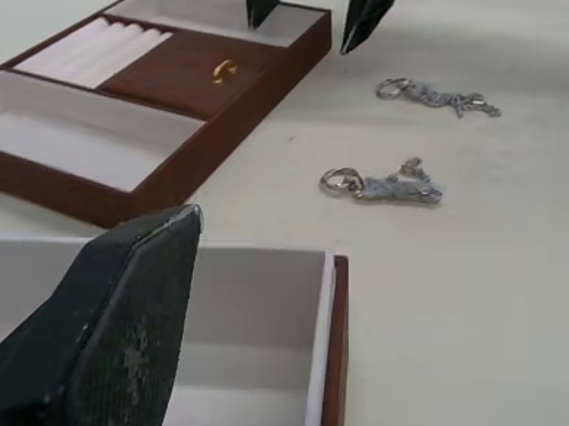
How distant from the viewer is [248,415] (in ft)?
0.649

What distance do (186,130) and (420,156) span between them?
125mm

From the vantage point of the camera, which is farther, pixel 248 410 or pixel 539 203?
pixel 539 203

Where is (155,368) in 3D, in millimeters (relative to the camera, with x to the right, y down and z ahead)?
(-17, 21, 83)

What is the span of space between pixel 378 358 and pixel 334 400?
0.065 metres

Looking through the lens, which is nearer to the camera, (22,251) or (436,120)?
(22,251)

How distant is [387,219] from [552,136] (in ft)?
0.387

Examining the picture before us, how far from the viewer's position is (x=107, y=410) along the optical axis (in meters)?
0.069

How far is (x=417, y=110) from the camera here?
33.8cm

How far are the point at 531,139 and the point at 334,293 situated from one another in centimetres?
19.1

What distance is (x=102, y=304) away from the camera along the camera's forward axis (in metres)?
0.068

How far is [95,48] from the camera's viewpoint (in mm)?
375

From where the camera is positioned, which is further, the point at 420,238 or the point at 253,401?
the point at 420,238

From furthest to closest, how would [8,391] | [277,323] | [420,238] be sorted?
[420,238] > [277,323] > [8,391]

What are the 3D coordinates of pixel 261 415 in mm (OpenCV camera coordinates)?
(-7, 66, 198)

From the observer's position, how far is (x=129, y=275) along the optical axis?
7.4 cm

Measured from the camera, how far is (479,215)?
26.8 cm

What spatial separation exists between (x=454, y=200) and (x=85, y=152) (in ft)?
0.665

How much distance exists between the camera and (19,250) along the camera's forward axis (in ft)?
0.654

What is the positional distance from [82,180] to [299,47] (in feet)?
0.529

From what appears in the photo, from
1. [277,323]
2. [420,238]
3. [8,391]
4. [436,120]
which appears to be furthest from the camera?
[436,120]

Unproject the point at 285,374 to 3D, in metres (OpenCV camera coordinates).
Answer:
(0.001, 0.055, 0.204)

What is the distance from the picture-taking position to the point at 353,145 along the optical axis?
0.318 m
